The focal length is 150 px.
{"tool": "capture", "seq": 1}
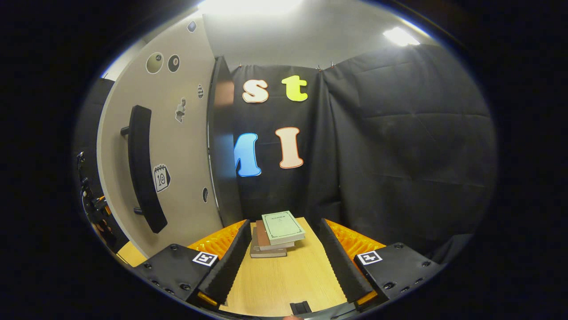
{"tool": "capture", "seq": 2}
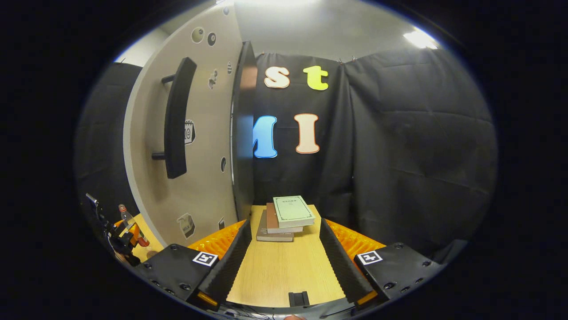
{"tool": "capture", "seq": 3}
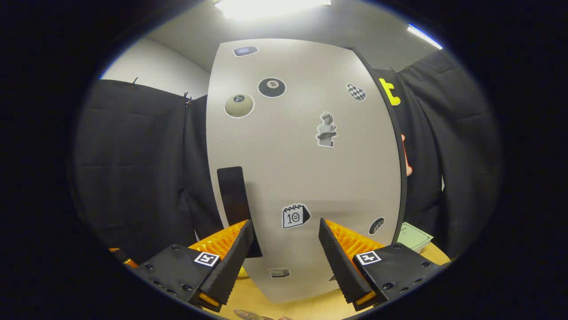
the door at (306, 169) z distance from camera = 191mm
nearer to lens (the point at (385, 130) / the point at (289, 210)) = the point at (289, 210)
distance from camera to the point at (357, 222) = 196mm
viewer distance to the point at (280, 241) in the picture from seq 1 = 496mm
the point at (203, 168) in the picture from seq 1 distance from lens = 309mm
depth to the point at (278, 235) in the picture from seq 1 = 514mm
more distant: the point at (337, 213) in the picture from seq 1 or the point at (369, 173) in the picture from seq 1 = the point at (337, 213) in the picture from seq 1
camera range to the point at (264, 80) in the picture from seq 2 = 764mm
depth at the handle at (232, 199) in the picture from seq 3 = 152mm
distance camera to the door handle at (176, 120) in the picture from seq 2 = 93mm
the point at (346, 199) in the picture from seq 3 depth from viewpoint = 195mm
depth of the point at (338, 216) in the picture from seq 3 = 192mm
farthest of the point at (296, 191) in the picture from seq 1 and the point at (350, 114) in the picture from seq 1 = the point at (296, 191) in the picture from seq 1
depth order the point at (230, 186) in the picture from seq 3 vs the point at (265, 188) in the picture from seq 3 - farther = the point at (265, 188) in the picture from seq 3
